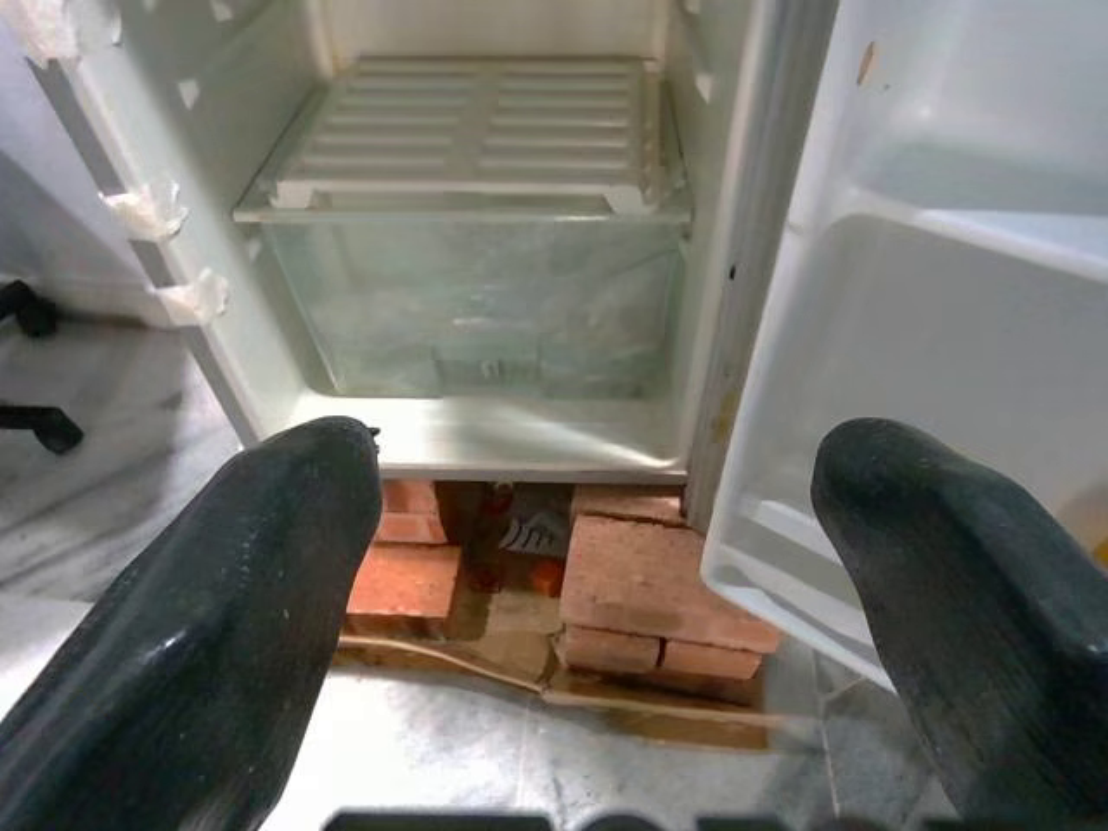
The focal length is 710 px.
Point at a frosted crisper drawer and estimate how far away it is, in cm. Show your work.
Pixel: (433, 307)
Endpoints: (299, 306), (668, 309)
Size in the image = √((668 - 299)² + (309 - 306)²) = 369 px
Actual size ≈ 33.7 cm
Depth = focal length × actual size / size in the image = 710 × 33.7 / 369 = 64.8 cm
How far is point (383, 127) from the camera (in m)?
0.61
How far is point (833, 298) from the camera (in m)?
0.34
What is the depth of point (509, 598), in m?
0.84
